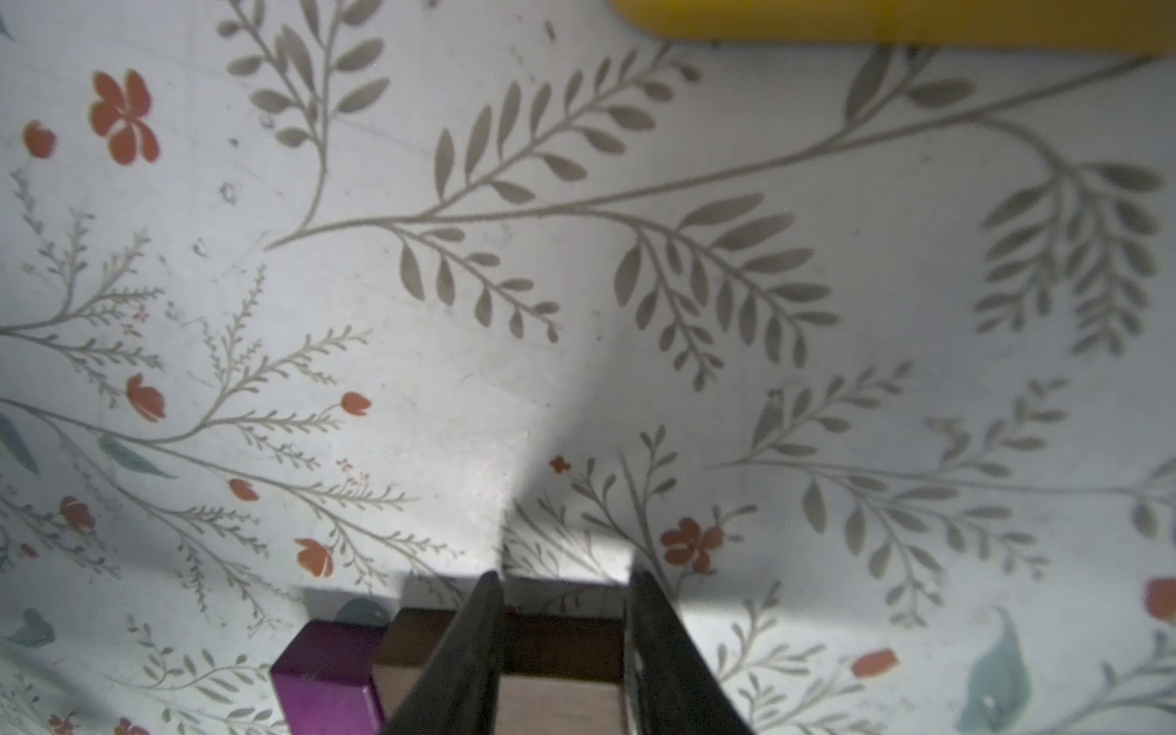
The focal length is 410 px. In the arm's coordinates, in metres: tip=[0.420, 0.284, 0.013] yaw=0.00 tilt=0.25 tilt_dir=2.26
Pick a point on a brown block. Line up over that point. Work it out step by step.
Brown block: at (560, 642)
Where the gripper would land: (575, 586)
Error right in the picture ≈ -0.003 m
Error up in the picture ≈ -0.010 m
Picture right, in the arm's axes = (cos(yaw), sin(yaw)) = (cos(0.00), sin(0.00)) = (1.000, 0.000)
Picture up, in the arm's axes = (-sin(yaw), cos(yaw)) = (0.000, 1.000)
Move = error right × picture right + error up × picture up = -0.003 × (1.000, 0.000) + (-0.010) × (0.000, 1.000) = (-0.003, -0.010) m
Target = tip + move = (0.420, 0.284) + (-0.003, -0.010) = (0.417, 0.274) m
Distance to move = √((-0.003)² + (-0.010)²) = 0.010 m
Lined up before the move (within 0.02 m)? 0.010 < 0.02, so yes
